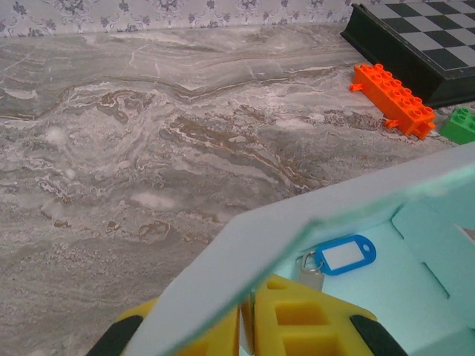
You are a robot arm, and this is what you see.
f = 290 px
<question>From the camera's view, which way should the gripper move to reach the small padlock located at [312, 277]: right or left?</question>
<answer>right</answer>
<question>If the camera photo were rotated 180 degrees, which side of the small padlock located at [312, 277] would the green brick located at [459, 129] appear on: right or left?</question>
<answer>left</answer>
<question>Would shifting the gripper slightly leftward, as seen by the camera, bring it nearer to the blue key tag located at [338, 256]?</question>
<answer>no</answer>
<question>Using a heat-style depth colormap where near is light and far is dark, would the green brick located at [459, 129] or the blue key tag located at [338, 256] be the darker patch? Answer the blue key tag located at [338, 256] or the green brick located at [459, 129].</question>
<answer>the green brick</answer>
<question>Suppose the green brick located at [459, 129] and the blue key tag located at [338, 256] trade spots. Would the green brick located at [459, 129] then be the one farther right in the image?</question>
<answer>no</answer>
